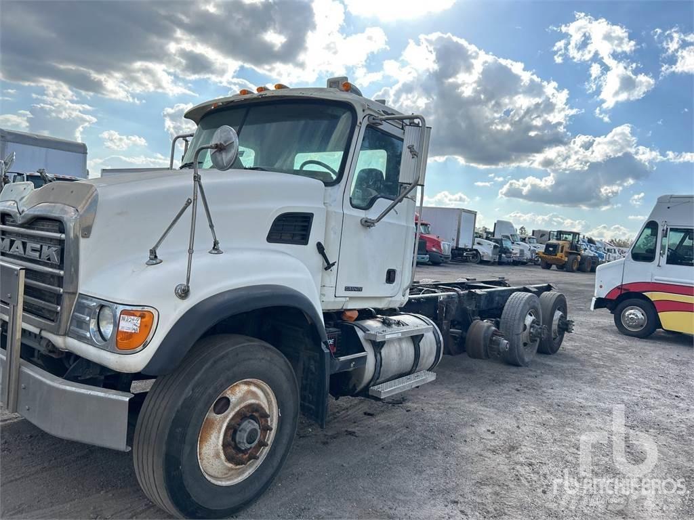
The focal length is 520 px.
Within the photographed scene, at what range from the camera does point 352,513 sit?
334 centimetres

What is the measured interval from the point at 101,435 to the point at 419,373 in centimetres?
315

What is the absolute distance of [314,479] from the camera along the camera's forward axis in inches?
147

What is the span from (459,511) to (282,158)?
2898mm

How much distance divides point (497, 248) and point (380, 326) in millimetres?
30338

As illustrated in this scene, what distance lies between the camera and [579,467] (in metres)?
4.27

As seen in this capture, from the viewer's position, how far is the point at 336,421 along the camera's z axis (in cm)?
488

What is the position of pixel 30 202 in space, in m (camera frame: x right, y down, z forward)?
(-2.02, -0.37, 3.34)

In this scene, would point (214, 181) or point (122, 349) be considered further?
point (214, 181)

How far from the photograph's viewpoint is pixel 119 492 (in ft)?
11.0

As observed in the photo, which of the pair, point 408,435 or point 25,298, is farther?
point 408,435

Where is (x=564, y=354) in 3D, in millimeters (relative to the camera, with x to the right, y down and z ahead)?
(3599, 1561, 8641)

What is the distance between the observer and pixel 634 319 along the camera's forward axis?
1069cm

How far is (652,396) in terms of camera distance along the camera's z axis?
651 centimetres

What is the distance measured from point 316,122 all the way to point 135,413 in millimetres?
2567

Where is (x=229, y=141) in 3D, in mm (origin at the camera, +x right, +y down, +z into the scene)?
(-695, -703, 3092)

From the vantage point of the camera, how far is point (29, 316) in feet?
10.3

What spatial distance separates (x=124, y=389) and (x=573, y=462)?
356 centimetres

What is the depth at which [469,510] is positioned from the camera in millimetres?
3482

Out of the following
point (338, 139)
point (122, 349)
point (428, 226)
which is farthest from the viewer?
point (428, 226)

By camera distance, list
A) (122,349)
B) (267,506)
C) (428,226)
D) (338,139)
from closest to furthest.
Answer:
(122,349) < (267,506) < (338,139) < (428,226)

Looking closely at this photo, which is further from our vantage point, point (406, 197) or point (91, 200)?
point (406, 197)

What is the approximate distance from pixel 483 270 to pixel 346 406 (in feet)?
75.4
